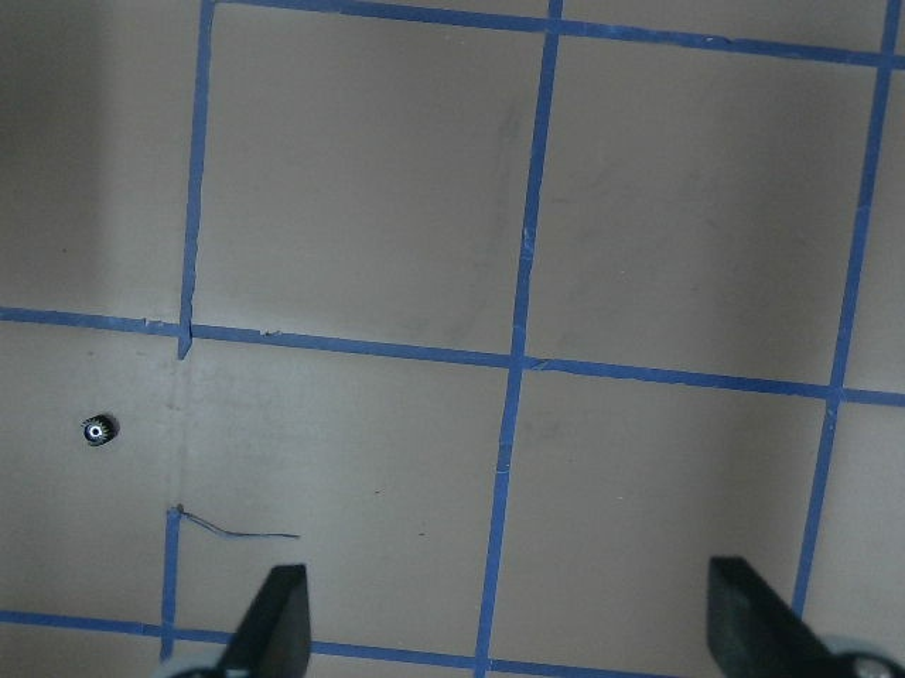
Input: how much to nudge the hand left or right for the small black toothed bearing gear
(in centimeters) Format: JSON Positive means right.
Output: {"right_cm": -27.8}
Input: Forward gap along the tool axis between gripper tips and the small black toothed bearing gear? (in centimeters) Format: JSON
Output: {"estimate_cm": 32.6}
